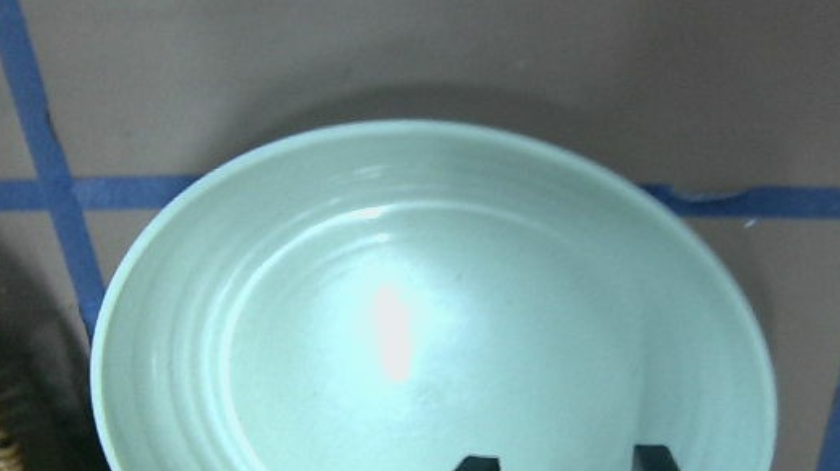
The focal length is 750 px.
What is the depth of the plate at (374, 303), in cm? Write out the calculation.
Actual size ≈ 18.0 cm
Edge pixels: (93, 374), (743, 298)
Size in pixels = √((743 − 93)² + (374 − 298)²) = 654 px
Distance = focal length × actual size / size in pixels = 750 × 18.0 / 654 = 20.6 cm
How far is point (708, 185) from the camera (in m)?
0.21
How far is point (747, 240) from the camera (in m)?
0.22
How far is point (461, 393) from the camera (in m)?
0.24
